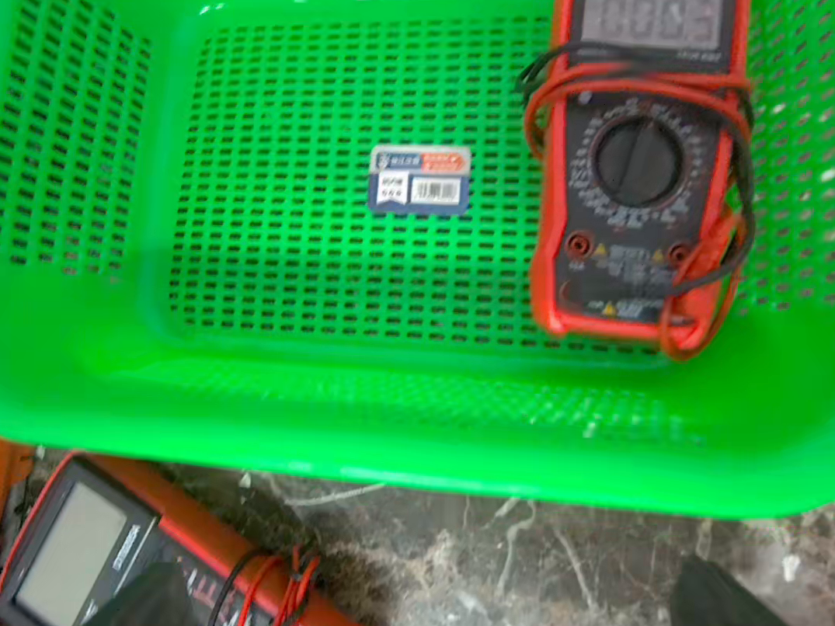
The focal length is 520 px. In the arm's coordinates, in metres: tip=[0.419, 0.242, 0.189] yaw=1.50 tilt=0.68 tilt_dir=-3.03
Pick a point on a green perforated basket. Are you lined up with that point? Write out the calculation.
Green perforated basket: at (239, 5)
Where the gripper would land if lowered vertically: (480, 479)
Offset right in the picture ≈ -0.138 m
Offset up in the picture ≈ 0.251 m
Picture right, in the arm's axes = (cos(yaw), sin(yaw)) = (cos(1.50), sin(1.50)) = (0.071, 0.997)
Picture up, in the arm's axes = (-sin(yaw), cos(yaw)) = (-0.997, 0.071)
Move = offset right × picture right + offset up × picture up = -0.138 × (0.071, 0.997) + 0.251 × (-0.997, 0.071) = (-0.260, -0.120) m
Goal = tip + move = (0.419, 0.242) + (-0.260, -0.120) = (0.159, 0.122) m
Length of the move = √((-0.260)² + (-0.120)²) = 0.286 m
Lined up (within 0.02 m)? 0.286 ≥ 0.02, so no
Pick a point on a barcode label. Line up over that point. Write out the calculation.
Barcode label: at (430, 189)
Where the gripper would land if lowered vertically: (480, 479)
Offset right in the picture ≈ -0.024 m
Offset up in the picture ≈ 0.139 m
Picture right, in the arm's axes = (cos(yaw), sin(yaw)) = (cos(1.50), sin(1.50)) = (0.071, 0.997)
Picture up, in the arm's axes = (-sin(yaw), cos(yaw)) = (-0.997, 0.071)
Move = offset right × picture right + offset up × picture up = -0.024 × (0.071, 0.997) + 0.139 × (-0.997, 0.071) = (-0.140, -0.014) m
Goal = tip + move = (0.419, 0.242) + (-0.140, -0.014) = (0.279, 0.228) m
Length of the move = √((-0.140)² + (-0.014)²) = 0.141 m
Lined up before the move (within 0.02 m)? 0.141 ≥ 0.02, so no
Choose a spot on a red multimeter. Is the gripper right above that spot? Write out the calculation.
Red multimeter: at (109, 522)
Where the gripper would land if lowered vertically: (480, 479)
Offset right in the picture ≈ -0.181 m
Offset up in the picture ≈ -0.020 m
Picture right, in the arm's axes = (cos(yaw), sin(yaw)) = (cos(1.50), sin(1.50)) = (0.071, 0.997)
Picture up, in the arm's axes = (-sin(yaw), cos(yaw)) = (-0.997, 0.071)
Move = offset right × picture right + offset up × picture up = -0.181 × (0.071, 0.997) + (-0.020) × (-0.997, 0.071) = (0.007, -0.182) m
Goal = tip + move = (0.419, 0.242) + (0.007, -0.182) = (0.426, 0.060) m
Length of the move = √(0.007² + (-0.182)²) = 0.182 m
Lined up (within 0.02 m)? 0.182 ≥ 0.02, so no
